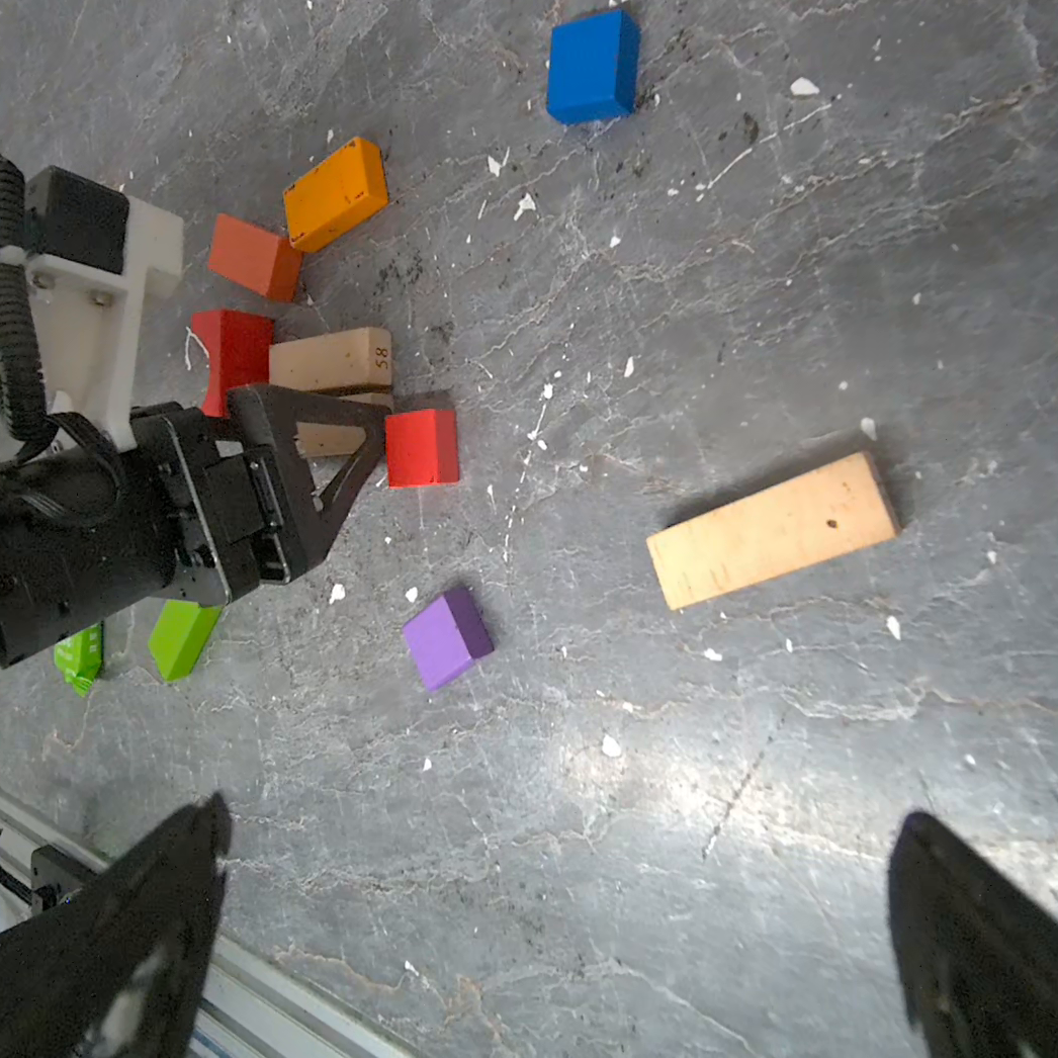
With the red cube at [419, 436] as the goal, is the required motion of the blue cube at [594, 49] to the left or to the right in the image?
left

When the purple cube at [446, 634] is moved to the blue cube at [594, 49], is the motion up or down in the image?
up

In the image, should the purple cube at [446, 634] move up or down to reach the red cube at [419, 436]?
up

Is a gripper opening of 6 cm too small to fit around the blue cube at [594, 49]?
nope

